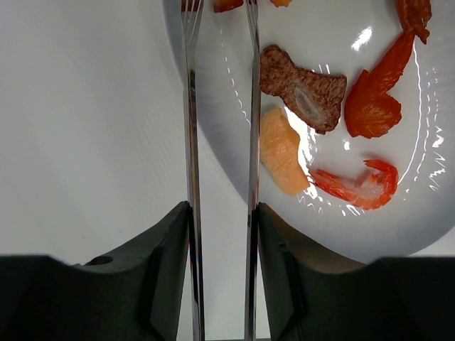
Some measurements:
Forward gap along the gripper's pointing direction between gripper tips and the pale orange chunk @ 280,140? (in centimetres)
8.5 centimetres
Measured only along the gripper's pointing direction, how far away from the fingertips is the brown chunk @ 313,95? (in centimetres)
10.0 centimetres
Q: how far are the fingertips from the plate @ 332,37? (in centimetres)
14.7 centimetres
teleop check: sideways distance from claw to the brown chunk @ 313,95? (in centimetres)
6.6 centimetres right
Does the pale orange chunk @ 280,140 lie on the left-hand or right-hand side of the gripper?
right
